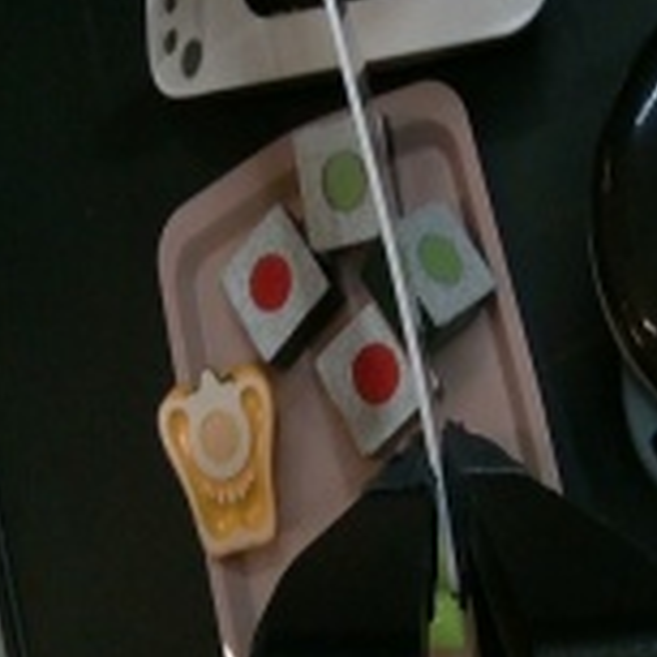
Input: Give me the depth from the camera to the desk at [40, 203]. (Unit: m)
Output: The desk at [40, 203] sits about 0.364 m away.
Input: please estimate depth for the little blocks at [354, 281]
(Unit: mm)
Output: Close to 294 mm.
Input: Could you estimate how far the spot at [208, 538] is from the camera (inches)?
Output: Somewhere near 11.5 in.
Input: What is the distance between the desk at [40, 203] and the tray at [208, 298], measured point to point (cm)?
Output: Roughly 10.8 cm.
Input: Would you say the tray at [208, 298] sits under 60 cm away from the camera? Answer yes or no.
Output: Yes
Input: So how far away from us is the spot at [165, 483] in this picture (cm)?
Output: About 31.4 cm from the camera.
